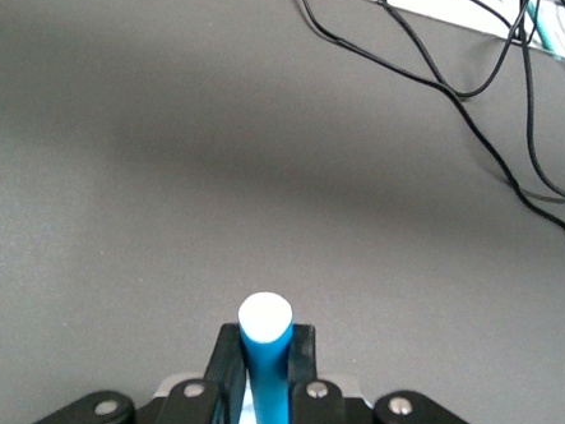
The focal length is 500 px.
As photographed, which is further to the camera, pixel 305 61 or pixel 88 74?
pixel 305 61

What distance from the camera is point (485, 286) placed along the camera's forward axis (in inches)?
14.14

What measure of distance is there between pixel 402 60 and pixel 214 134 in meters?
0.172

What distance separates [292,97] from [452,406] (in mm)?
243

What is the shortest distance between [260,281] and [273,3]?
0.740 ft

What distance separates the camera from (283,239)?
339mm

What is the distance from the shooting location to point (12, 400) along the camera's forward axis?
0.923 ft

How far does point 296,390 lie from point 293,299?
0.683ft

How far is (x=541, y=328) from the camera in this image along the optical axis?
0.359 metres

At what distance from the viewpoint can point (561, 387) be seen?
1.147 feet

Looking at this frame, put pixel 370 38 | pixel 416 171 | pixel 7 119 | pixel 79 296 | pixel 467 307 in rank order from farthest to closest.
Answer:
pixel 370 38, pixel 416 171, pixel 467 307, pixel 7 119, pixel 79 296

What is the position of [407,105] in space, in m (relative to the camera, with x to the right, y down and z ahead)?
(0.100, -0.086, 0.391)

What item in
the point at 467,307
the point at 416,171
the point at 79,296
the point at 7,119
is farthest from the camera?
the point at 416,171

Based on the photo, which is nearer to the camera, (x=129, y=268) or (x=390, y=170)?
(x=129, y=268)

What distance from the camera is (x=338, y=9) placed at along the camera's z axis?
0.404 meters

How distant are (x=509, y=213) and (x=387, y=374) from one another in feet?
0.525

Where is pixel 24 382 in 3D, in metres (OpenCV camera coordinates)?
(-0.146, 0.096, 0.285)

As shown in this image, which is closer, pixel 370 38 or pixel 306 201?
pixel 306 201

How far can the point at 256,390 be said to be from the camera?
0.538 feet

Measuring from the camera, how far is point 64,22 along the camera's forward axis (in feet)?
1.153

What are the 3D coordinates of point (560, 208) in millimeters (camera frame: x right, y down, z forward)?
(224, -3, 392)

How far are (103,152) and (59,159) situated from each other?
1.11 inches

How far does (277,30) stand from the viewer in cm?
38.6
